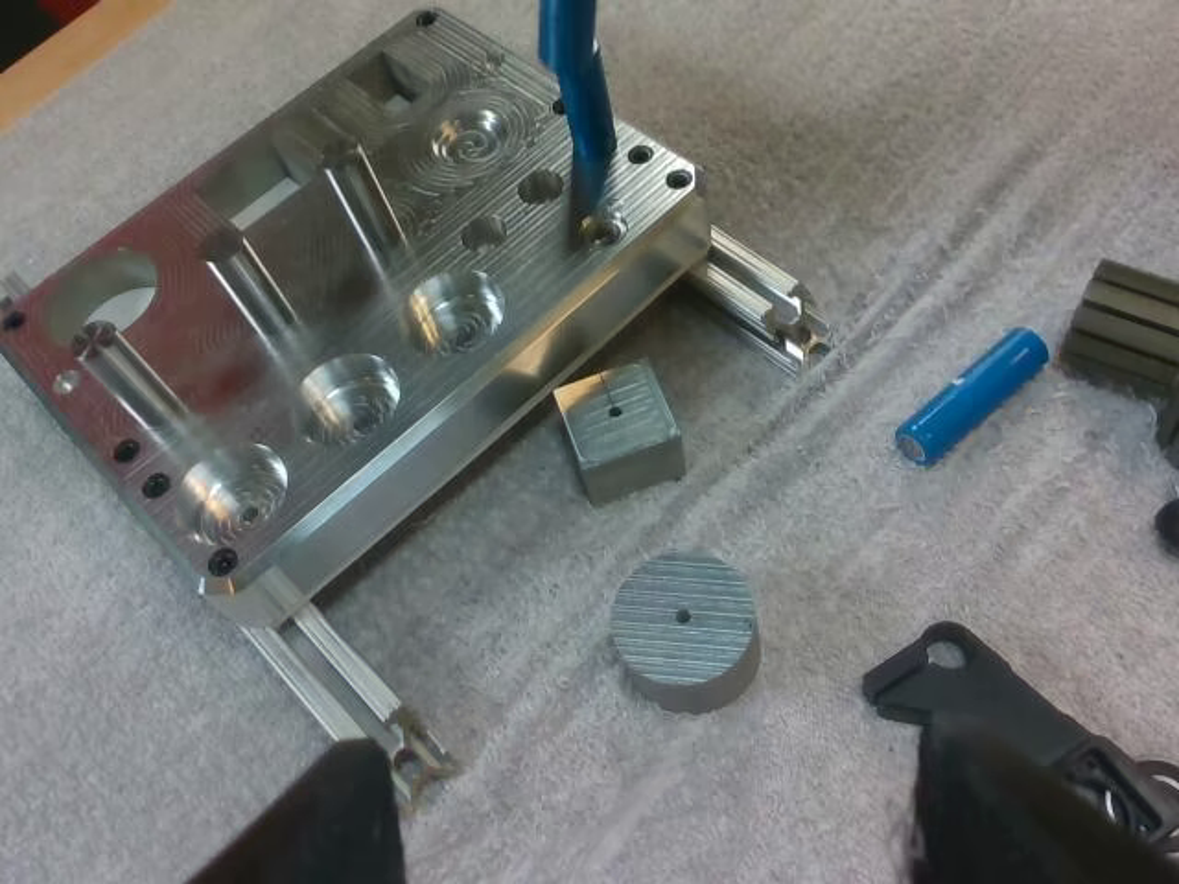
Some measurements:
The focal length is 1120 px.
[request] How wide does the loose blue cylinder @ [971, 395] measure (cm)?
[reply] 1.8 cm
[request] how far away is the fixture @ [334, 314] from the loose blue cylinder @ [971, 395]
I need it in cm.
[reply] 24.5 cm
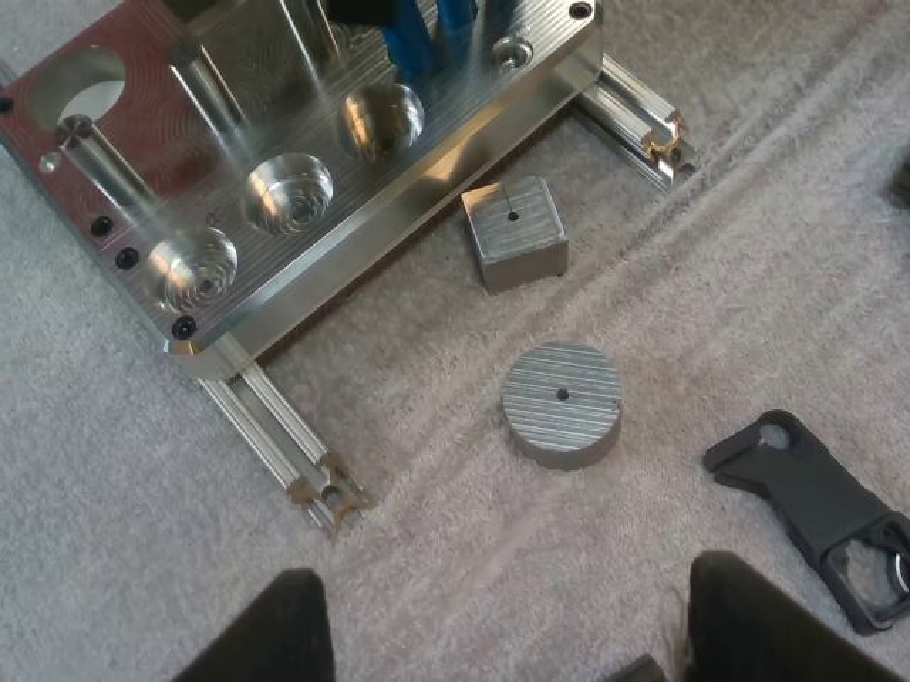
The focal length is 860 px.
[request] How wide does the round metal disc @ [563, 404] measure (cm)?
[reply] 4.9 cm
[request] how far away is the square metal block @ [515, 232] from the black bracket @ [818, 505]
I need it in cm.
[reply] 16.9 cm
